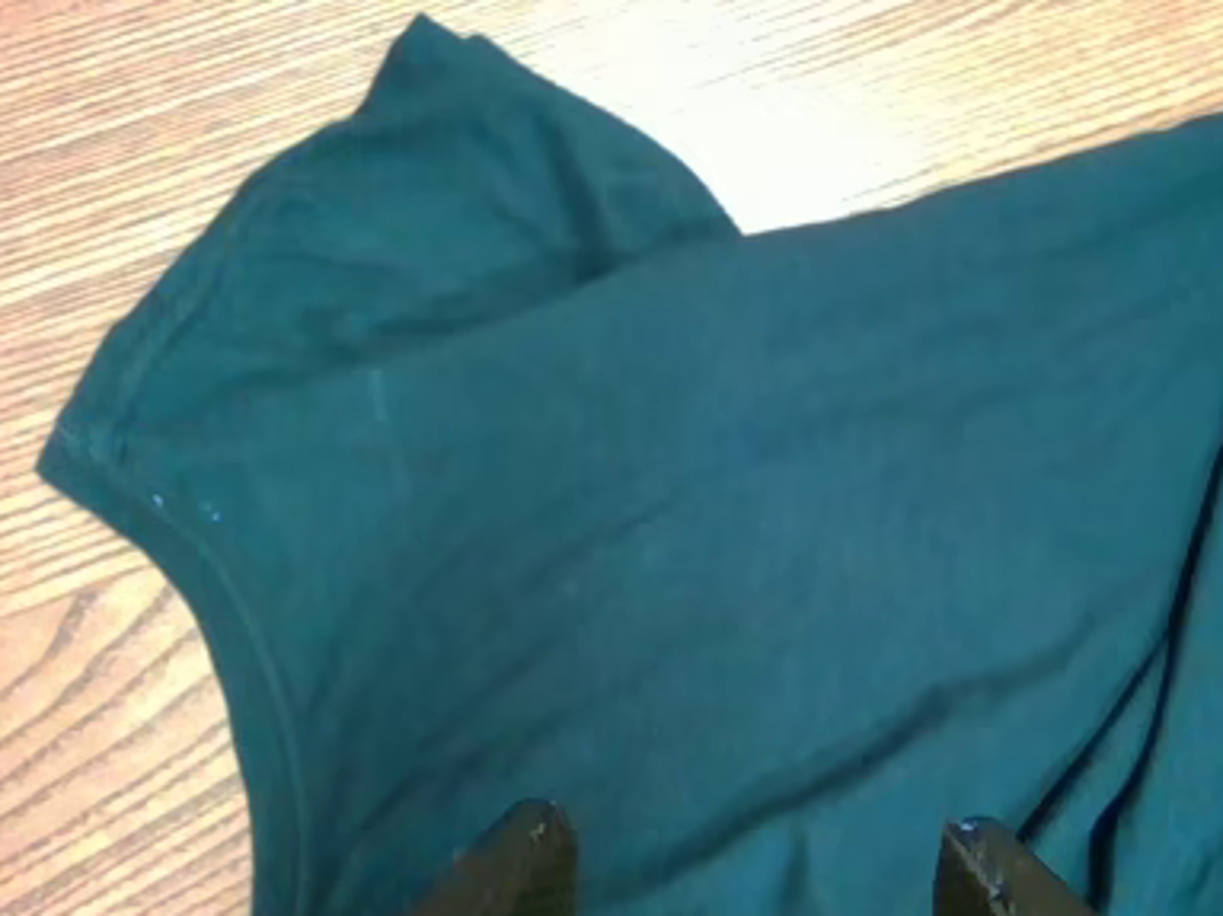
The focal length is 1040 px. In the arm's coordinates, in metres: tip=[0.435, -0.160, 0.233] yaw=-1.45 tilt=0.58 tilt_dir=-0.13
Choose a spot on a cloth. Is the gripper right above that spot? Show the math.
Cloth: pixel (1154, 499)
Spot straight below the gripper: (638, 673)
Gap right in the image ≈ 0.178 m
Gap up in the image ≈ 0.060 m
Image right, in the arm's axes = (cos(yaw), sin(yaw)) = (cos(-1.45), sin(-1.45)) = (0.121, -0.993)
Image up, in the arm's axes = (-sin(yaw), cos(yaw)) = (0.993, 0.121)
Move = gap right * image right + gap up * image up = 0.178 * (0.121, -0.993) + 0.060 * (0.993, 0.121) = (0.081, -0.169) m
New position = tip + move = (0.435, -0.160) + (0.081, -0.169) = (0.516, -0.329) m
Distance to move = sqrt(0.081^2 + (-0.169)^2) = 0.187 m
Lined up (within 0.02 m)? 0.187 >= 0.02, so no
